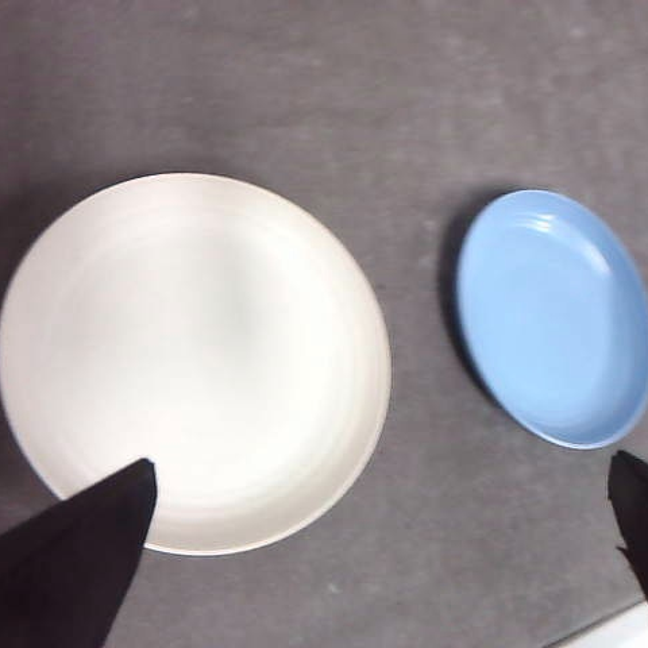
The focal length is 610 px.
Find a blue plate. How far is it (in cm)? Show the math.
Pixel: (556, 317)
Endpoints: (520, 192), (593, 447)
Size in pixels = √((593 - 520)² + (447 - 192)²) = 265 px
True size ≈ 20.0 cm
Distance = focal length · true size / size in pixels = 610 · 20.0 / 265 = 46.0 cm
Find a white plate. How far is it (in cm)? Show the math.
Pixel: (191, 327)
Endpoints: (22, 264), (367, 457)
Size in pixels = √((367 - 22)² + (457 - 264)²) = 395 px
True size ≈ 20.4 cm
Distance = focal length · true size / size in pixels = 610 · 20.4 / 395 = 31.5 cm
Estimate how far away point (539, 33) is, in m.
0.578
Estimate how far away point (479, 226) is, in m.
0.448
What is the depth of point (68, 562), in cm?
9.4
